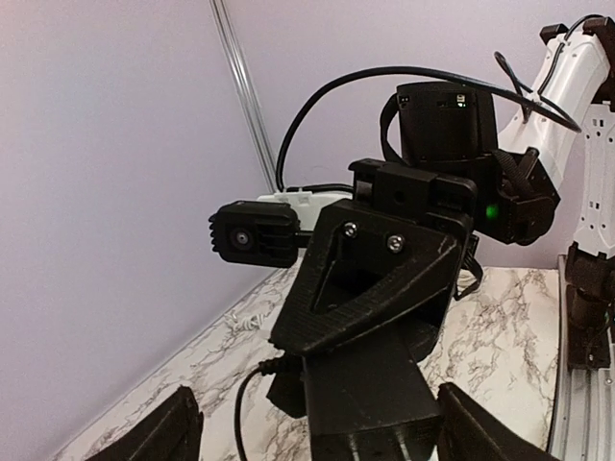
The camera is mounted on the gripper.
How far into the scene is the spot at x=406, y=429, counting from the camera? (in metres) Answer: Estimated at 0.070 metres.
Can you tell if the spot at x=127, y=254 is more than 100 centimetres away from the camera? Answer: No.
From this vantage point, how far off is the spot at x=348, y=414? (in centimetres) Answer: Its depth is about 7.5 centimetres.
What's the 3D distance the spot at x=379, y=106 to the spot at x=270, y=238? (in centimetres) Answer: Roughly 57.9 centimetres.
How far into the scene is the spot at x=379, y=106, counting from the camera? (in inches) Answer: I'd estimate 26.1 inches.
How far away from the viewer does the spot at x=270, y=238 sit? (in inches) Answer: Approximately 7.5 inches.
